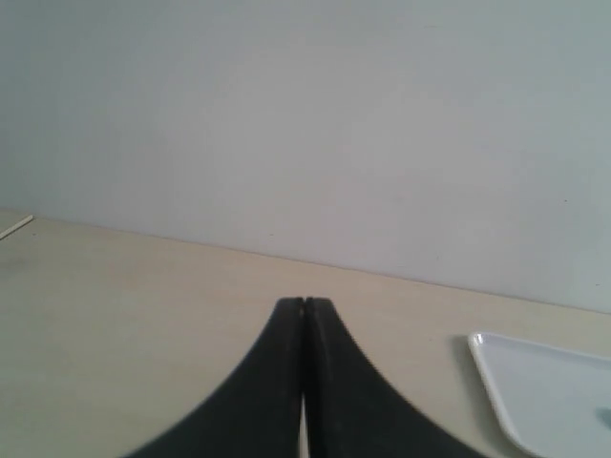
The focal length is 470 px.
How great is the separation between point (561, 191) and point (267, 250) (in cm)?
41.9

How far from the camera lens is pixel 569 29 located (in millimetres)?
565

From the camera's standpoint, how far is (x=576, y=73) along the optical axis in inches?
23.01

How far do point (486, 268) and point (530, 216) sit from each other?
0.320ft

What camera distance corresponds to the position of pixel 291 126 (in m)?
0.631

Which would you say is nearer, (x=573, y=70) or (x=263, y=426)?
(x=263, y=426)

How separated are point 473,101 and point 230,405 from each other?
60.5 cm

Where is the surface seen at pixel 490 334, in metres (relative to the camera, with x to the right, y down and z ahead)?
(0.230, 0.156, 0.585)

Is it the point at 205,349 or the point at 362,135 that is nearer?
the point at 205,349

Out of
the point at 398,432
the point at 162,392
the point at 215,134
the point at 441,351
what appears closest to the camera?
the point at 398,432

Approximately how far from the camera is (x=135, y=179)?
675mm

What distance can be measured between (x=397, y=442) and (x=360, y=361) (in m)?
0.021

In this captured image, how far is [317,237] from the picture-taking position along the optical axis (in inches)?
27.26

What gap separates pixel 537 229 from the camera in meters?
0.669

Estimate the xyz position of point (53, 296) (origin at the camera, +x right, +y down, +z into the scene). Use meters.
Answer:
(-0.276, 0.098, 0.525)

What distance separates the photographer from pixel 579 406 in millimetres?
487

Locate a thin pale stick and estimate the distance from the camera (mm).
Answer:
(15,227), 664 mm

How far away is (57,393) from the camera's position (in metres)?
0.395
